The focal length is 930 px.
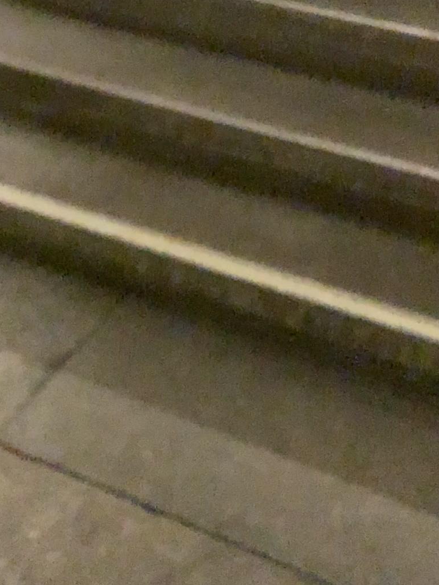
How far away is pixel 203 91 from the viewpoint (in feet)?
6.89

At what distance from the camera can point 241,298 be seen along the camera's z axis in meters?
1.87

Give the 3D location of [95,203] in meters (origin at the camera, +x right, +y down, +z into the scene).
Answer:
(-0.27, -0.19, 2.03)

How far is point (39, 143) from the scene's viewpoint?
2.23 meters

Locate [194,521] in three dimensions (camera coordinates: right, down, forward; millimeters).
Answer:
(-41, 384, 1586)

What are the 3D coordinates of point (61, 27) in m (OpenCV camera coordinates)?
(-0.41, -0.68, 2.36)

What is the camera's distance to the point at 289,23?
210 centimetres

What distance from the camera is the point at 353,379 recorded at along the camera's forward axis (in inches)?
72.9

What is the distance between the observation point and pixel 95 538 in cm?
155

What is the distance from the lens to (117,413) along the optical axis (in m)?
1.77

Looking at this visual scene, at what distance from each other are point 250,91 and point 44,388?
2.67 feet

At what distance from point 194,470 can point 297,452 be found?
0.19m

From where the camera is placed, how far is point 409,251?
1.92m

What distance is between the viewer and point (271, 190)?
2067 mm
